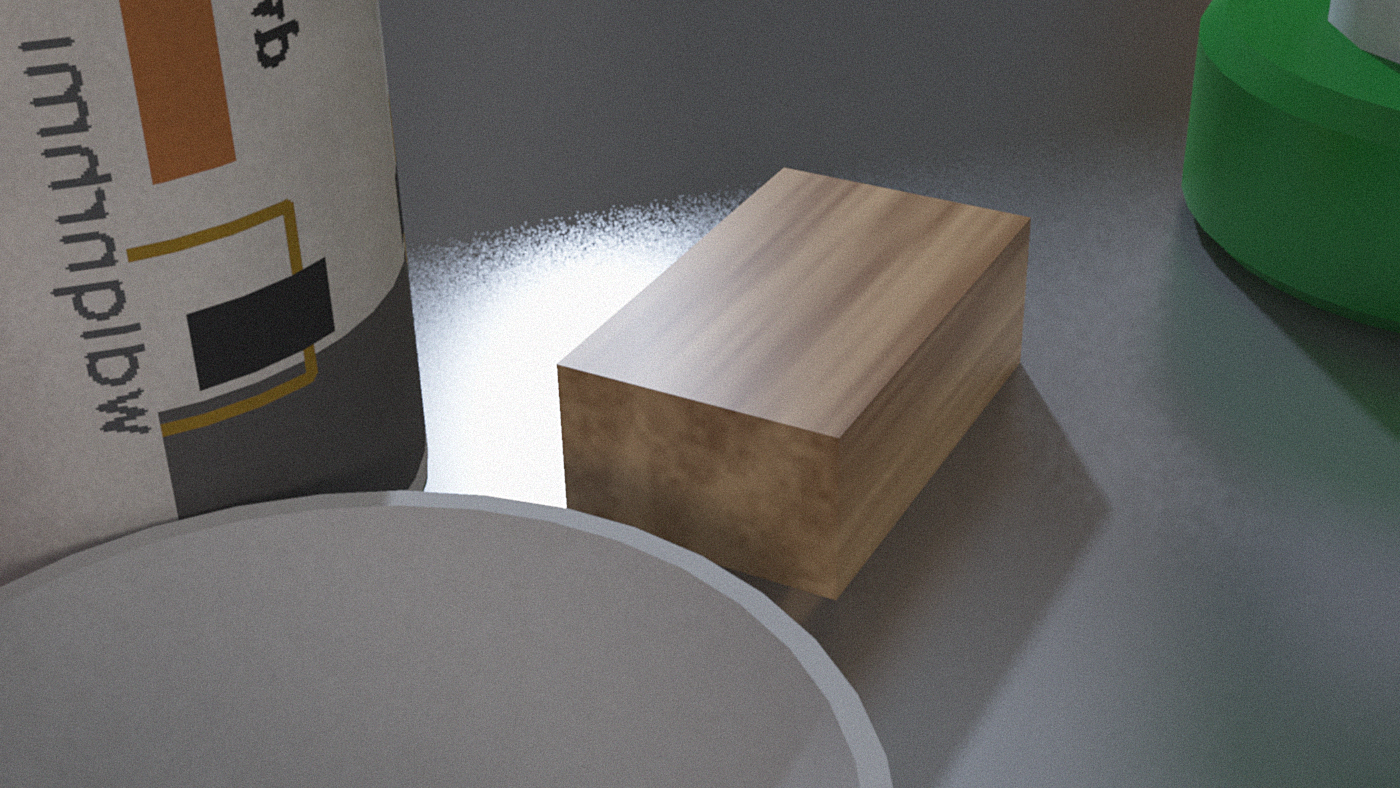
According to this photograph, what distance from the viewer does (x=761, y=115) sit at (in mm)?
372

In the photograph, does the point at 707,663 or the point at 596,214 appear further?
the point at 596,214

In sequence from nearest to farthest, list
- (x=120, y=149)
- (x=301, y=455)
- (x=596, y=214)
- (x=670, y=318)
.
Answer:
(x=120, y=149), (x=301, y=455), (x=670, y=318), (x=596, y=214)

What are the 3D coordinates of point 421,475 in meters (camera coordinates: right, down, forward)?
(-0.036, 0.011, 0.255)

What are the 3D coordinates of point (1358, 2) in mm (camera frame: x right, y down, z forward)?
(101, -60, 300)

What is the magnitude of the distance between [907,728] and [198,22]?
108 millimetres

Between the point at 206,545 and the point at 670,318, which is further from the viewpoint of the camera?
the point at 670,318

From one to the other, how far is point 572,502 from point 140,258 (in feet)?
0.238

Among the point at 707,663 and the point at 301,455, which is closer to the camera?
the point at 707,663

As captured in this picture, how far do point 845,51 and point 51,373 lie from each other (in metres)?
0.225

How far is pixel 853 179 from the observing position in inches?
13.64

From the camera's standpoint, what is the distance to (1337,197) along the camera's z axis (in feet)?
0.946

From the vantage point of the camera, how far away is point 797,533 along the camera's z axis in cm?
24.0

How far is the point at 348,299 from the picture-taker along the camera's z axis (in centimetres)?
22.6

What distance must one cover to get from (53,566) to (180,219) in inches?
1.61

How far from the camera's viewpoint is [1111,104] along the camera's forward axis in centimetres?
37.2

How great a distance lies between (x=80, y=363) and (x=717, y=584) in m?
0.072

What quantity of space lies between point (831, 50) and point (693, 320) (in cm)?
15.9

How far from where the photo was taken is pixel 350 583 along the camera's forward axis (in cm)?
22.0

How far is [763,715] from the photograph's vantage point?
0.648 ft

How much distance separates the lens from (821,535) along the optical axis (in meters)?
0.238

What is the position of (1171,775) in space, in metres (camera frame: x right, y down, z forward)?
(0.052, 0.042, 0.214)

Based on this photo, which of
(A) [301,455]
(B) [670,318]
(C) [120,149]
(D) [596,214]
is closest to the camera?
(C) [120,149]
